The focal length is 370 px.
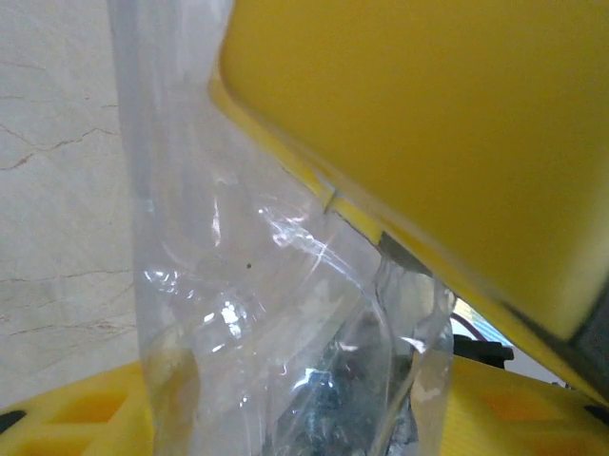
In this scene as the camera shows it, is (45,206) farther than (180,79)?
No

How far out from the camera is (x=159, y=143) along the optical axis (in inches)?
9.60

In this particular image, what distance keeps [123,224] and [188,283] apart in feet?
0.168

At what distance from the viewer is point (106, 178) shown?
213 mm

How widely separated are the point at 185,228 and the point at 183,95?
0.099 meters

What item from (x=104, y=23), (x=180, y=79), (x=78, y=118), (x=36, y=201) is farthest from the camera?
(x=180, y=79)

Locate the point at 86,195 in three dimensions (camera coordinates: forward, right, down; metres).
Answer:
(0.201, -0.116, -0.018)

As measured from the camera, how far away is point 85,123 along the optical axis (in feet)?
0.682

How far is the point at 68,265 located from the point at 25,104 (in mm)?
83

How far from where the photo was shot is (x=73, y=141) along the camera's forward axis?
0.201 m

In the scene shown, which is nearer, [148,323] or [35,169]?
[35,169]

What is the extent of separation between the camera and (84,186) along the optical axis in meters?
0.201

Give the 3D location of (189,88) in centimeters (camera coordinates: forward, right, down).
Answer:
(26.8, -7.9, -10.1)

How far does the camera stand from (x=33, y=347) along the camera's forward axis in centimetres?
16.9

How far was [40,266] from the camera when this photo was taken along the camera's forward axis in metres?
0.177

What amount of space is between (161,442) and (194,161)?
0.200 meters

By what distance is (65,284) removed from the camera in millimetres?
184

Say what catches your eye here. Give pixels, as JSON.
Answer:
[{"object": "crumpled clear bottle", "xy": [239, 286]}]
